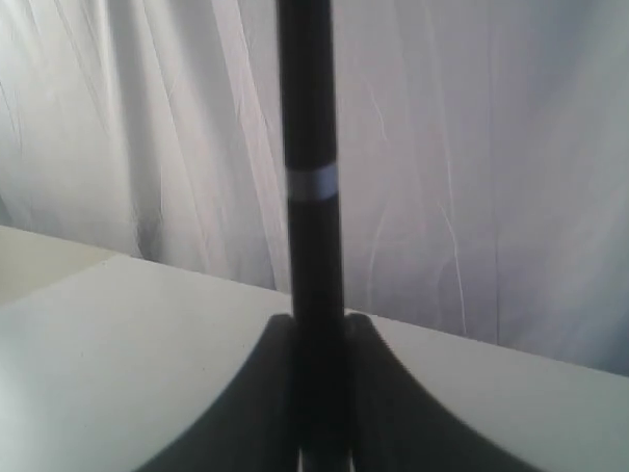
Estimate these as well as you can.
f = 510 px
Prompt: Say which is nearer to the lens: the brush at (311, 147) or the point at (31, 337).
A: the point at (31, 337)
B: the brush at (311, 147)
Response: B: the brush at (311, 147)

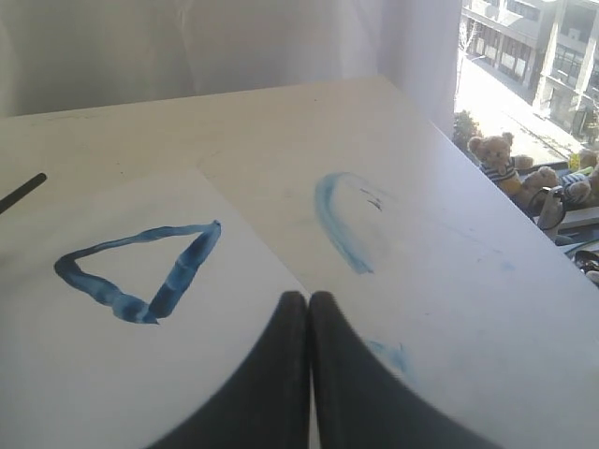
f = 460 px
Prompt: Say which is nearer to the lens: the point at (270, 397) or the paper at (113, 375).
A: the paper at (113, 375)
B: the point at (270, 397)
Response: B: the point at (270, 397)

